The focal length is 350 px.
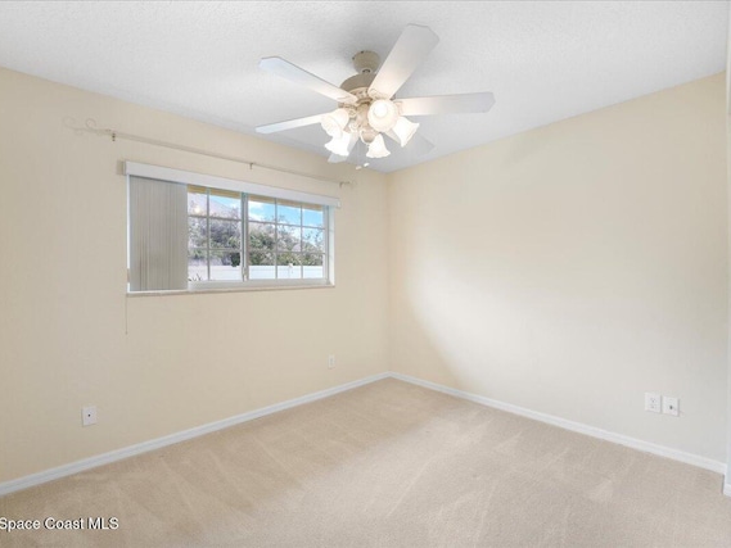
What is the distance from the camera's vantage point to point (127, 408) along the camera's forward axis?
2.31m

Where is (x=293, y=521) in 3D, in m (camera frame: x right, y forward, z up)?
(-0.36, 1.73, -1.22)

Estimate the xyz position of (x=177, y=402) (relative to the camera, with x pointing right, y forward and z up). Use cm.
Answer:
(-137, 253, -94)

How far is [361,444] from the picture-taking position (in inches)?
98.4

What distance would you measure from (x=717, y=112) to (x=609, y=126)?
0.54 m

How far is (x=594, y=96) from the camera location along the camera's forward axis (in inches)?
93.8

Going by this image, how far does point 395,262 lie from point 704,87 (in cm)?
274

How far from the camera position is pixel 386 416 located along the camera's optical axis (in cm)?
300

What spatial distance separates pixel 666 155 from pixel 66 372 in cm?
398

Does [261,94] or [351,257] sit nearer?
[261,94]

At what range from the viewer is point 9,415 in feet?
6.29

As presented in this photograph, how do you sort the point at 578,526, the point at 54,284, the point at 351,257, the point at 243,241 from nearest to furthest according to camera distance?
the point at 578,526, the point at 54,284, the point at 243,241, the point at 351,257

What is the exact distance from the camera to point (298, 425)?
280 centimetres

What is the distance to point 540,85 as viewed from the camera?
2226 millimetres

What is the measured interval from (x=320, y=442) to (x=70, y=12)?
9.07 ft

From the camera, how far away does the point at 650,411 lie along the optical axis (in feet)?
7.82

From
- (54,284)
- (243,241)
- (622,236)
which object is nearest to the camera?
(54,284)

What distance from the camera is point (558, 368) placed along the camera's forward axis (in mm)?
2801

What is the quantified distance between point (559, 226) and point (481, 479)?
1.91 metres

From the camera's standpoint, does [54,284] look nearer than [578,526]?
No

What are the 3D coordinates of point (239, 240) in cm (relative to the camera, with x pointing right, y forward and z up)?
(-108, 297, 29)

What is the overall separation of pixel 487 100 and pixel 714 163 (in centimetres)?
164

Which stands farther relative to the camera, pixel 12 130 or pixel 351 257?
pixel 351 257
